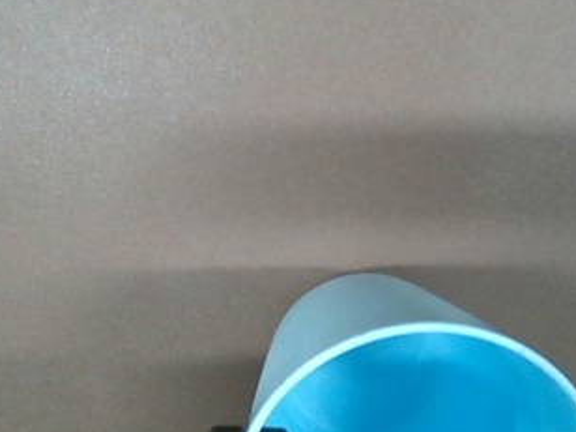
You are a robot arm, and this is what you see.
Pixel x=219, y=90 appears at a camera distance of 22.3 cm.
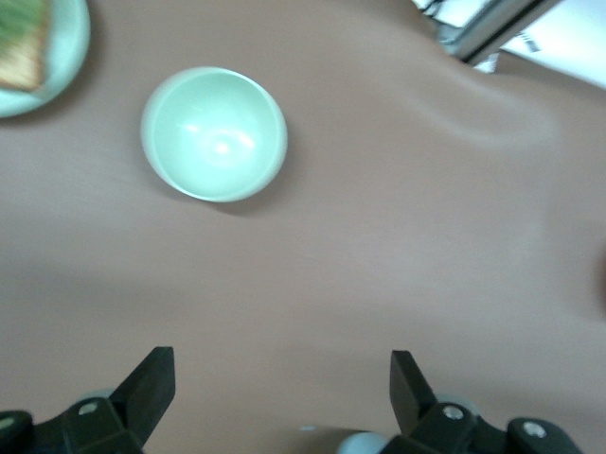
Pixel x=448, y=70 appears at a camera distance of 46.7 cm.
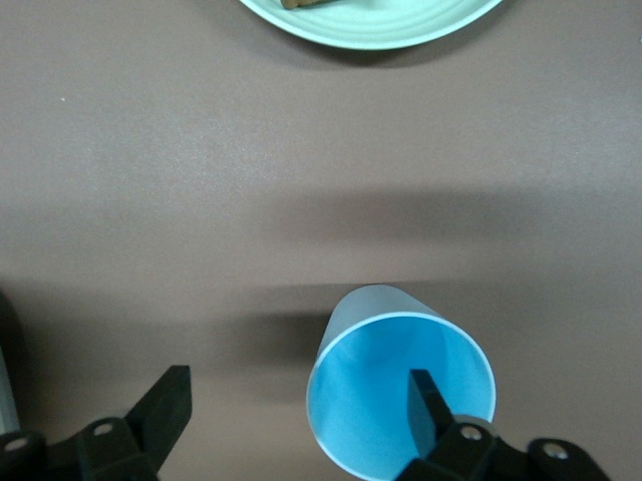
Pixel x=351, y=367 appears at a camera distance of 23.4 cm.
